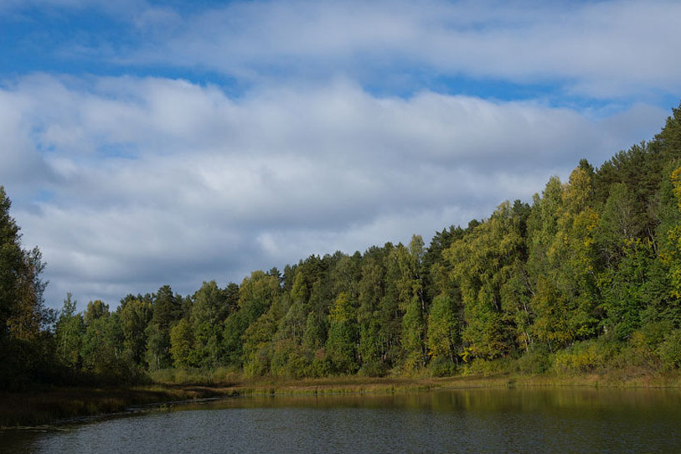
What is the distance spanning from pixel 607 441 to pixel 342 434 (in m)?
19.3

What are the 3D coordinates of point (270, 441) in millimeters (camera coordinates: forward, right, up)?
(44840, -5032, -15447)

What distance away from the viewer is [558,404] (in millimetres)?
59746

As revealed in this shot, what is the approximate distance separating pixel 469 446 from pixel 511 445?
8.10ft

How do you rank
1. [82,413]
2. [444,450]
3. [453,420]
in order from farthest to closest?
[82,413]
[453,420]
[444,450]

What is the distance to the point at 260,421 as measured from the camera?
5961 cm

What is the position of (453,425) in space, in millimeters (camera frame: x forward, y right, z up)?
(48473, 8932, -15525)

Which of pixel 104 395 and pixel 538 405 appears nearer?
pixel 538 405

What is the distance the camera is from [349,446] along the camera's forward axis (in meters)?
40.0

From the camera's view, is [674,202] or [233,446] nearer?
[233,446]

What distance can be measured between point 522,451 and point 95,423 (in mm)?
42253

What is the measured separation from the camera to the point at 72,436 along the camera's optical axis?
48.4 meters

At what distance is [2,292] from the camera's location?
69.8m

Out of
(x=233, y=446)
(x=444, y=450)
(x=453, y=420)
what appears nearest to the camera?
(x=444, y=450)

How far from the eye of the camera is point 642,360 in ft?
260

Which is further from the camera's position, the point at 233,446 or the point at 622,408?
the point at 622,408

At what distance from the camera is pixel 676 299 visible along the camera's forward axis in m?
77.6

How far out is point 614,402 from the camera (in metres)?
58.2

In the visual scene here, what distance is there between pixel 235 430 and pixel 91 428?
13140 mm

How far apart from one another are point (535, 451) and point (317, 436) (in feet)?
58.1

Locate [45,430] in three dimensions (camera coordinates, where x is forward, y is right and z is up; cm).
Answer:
(5256, -2502, -1714)

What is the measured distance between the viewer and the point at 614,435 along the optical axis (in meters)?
37.3

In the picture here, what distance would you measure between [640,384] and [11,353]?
7514 centimetres
